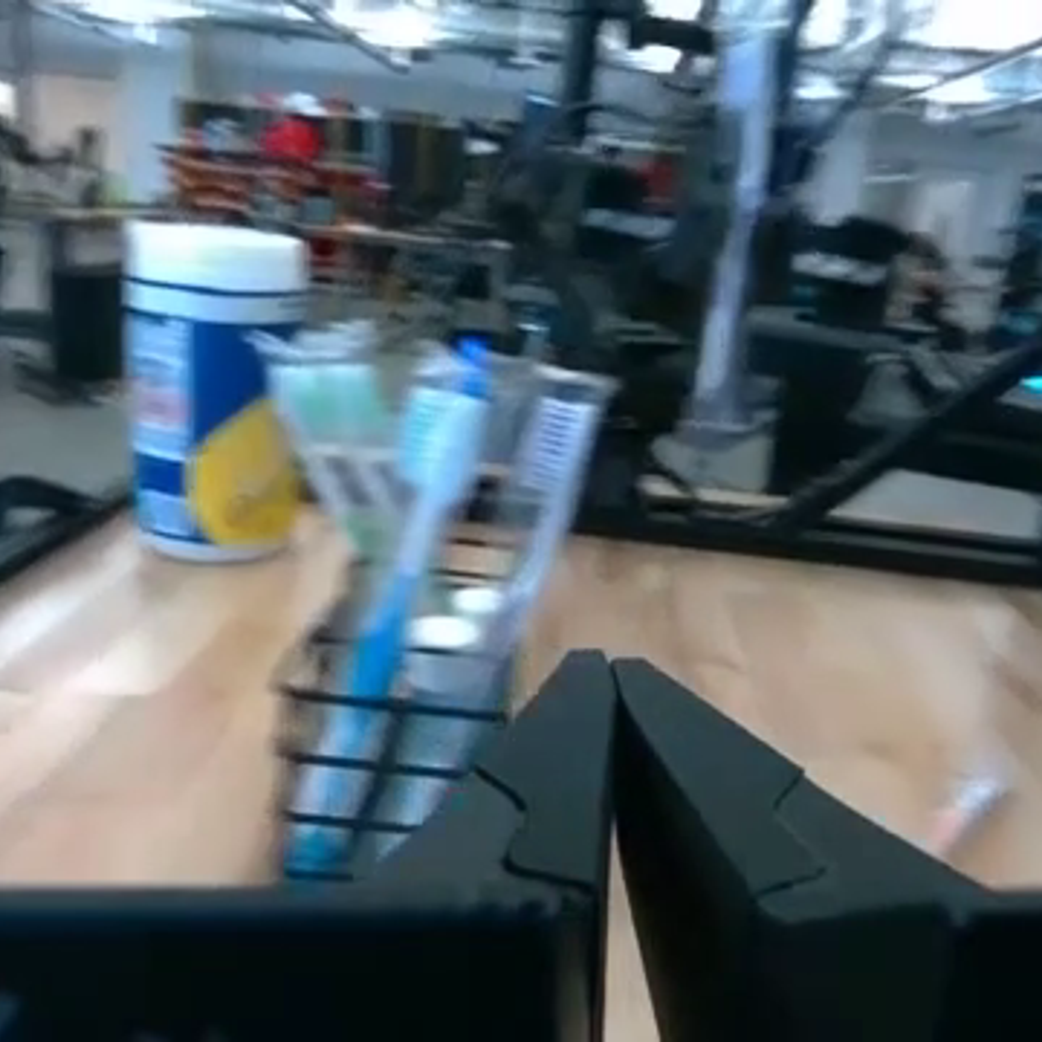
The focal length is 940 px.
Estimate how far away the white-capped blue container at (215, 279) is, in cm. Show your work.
True span ≈ 23.3 cm
Edges: (217, 227), (217, 560)
Span in pixels = 560 − 227 = 333 px
Depth = focal length × true span / span in pixels = 940 × 23.3 / 333 = 65.8 cm
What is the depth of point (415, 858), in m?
0.06
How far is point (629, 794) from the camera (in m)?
0.09
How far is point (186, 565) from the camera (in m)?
0.68
